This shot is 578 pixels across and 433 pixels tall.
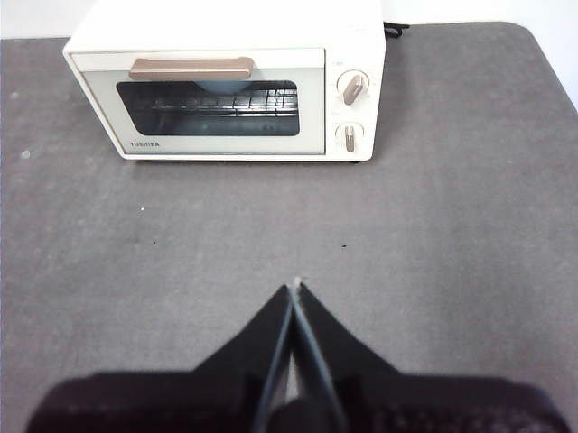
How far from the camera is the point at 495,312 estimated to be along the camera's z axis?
46.0 cm

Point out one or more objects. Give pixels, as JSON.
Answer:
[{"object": "oven door", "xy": [227, 86]}, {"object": "black cord", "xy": [395, 25]}]

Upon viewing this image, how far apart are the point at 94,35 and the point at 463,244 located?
1.647 ft

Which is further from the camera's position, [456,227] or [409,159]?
[409,159]

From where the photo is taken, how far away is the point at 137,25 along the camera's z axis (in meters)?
0.470

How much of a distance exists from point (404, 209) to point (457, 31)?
46.7cm

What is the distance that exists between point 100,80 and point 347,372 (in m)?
0.506

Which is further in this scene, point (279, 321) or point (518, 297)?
point (518, 297)

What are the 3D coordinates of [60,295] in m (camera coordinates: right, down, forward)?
(-0.283, 0.097, 0.492)

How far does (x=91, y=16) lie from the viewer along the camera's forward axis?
0.486 metres

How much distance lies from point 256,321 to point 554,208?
1.843ft

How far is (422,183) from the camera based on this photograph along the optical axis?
577 mm

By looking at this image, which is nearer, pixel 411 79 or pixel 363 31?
pixel 363 31

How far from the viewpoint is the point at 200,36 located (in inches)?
17.79

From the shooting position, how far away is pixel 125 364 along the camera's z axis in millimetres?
441

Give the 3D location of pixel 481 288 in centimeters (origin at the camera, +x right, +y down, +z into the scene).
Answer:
(21.7, 8.6, 47.8)

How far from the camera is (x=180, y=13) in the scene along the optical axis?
1.582 ft

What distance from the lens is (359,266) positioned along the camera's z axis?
1.645 ft
